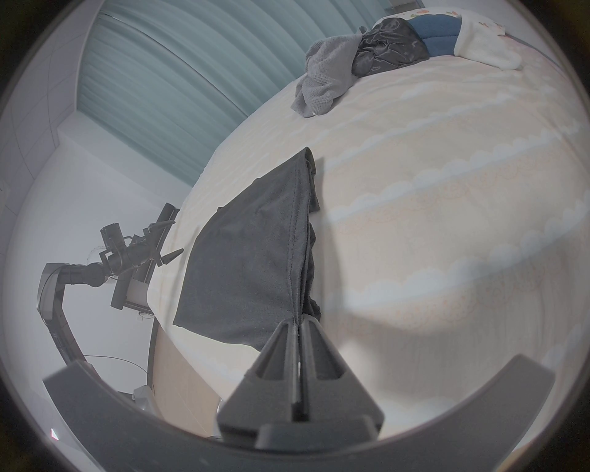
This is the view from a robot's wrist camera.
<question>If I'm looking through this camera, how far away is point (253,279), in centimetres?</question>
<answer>Maybe 15.7 cm.</answer>
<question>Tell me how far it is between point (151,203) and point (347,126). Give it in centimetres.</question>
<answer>Straight line: 303.0 cm.</answer>
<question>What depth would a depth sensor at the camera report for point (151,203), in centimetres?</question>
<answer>201.1 cm from the camera.</answer>
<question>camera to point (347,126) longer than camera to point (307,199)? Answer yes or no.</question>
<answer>yes</answer>
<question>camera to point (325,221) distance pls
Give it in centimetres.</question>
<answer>Estimated at 14.9 cm.</answer>
